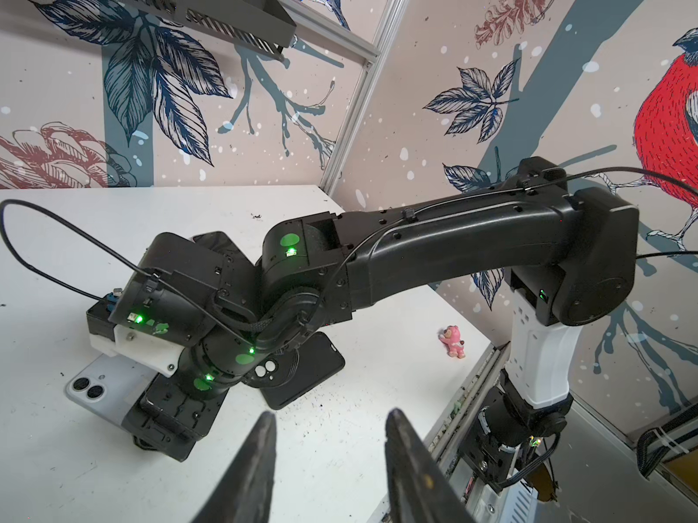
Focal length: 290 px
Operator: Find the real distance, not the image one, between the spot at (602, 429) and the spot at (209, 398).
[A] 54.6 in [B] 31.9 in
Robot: B
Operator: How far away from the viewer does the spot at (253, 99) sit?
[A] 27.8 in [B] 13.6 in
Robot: A
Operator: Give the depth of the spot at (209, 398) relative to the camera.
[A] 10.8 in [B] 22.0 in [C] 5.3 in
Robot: A
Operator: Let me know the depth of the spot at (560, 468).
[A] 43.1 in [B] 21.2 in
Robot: B
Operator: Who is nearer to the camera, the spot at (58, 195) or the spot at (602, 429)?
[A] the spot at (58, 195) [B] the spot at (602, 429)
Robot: A
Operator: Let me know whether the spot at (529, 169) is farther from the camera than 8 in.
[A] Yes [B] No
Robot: A
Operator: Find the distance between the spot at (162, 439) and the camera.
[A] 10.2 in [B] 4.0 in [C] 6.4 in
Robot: A
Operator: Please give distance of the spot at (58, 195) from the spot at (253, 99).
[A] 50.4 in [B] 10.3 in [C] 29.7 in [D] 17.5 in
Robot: D
